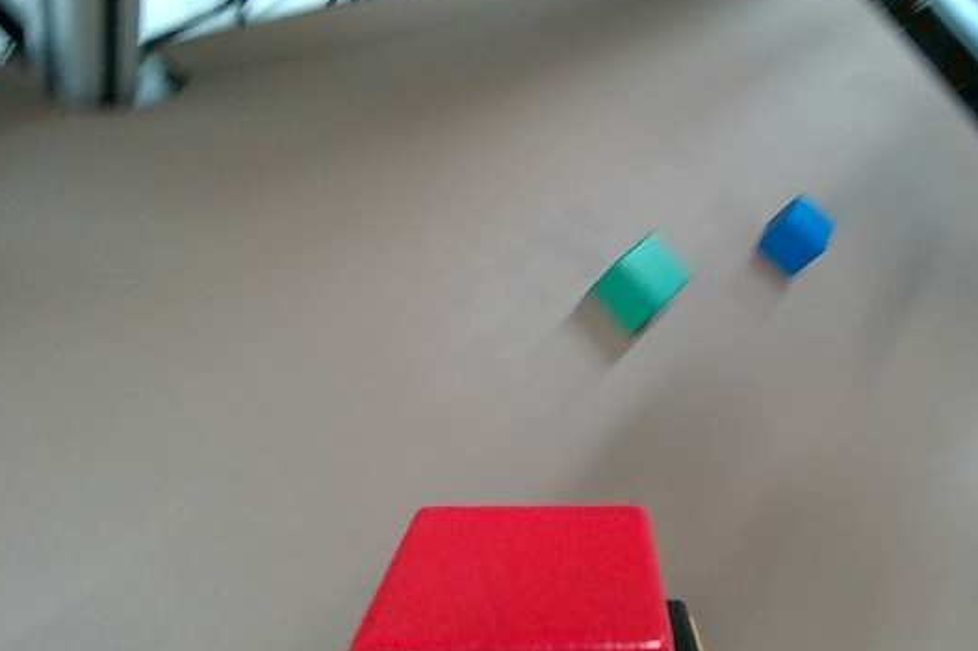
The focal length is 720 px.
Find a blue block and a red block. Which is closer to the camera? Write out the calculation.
Blue block: at (795, 238), depth ≈ 70.1 cm
Red block: at (514, 644), depth ≈ 11.2 cm
Compare the depths: 11.2 < 70.1
Answer: red block
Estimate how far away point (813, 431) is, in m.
0.646
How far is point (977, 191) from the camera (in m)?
1.124
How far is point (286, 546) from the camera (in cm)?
38.1
